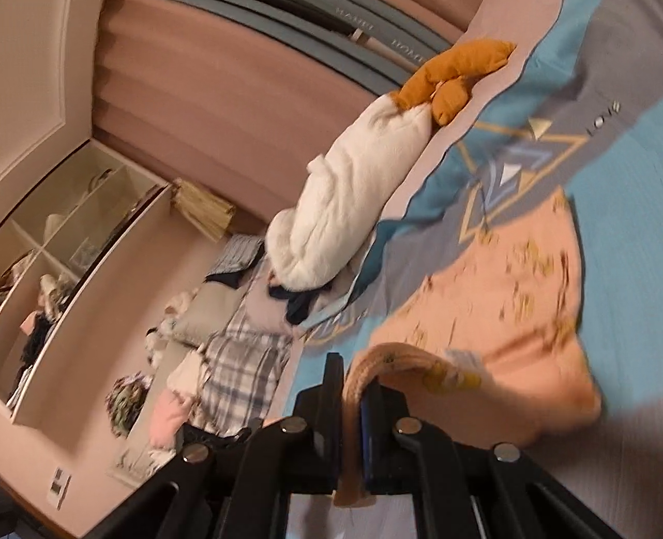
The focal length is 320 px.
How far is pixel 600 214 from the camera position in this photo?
0.633 ft

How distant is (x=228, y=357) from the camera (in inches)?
38.75

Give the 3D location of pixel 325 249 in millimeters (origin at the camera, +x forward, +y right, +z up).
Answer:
(641, -12, 41)

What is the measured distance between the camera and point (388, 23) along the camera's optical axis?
811 millimetres

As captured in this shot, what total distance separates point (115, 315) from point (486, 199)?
164.1cm

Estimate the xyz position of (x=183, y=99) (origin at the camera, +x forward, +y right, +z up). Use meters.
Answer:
(1.218, -0.686, 0.780)

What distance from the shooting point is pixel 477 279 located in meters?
0.307

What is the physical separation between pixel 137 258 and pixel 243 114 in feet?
3.028

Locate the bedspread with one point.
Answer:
[662,162]

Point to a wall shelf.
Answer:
(42,265)

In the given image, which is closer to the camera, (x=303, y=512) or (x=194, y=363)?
(x=303, y=512)

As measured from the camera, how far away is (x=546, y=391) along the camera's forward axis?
16.8 centimetres

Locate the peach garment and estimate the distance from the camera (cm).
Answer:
(501, 297), 25.2 cm

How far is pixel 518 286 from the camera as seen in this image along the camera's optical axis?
0.238 meters

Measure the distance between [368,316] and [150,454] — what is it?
91.3 cm

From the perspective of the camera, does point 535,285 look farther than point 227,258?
No

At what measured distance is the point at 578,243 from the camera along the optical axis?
0.674ft

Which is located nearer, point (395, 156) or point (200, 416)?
point (395, 156)

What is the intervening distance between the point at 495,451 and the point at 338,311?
0.665 m

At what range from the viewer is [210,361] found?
989 mm
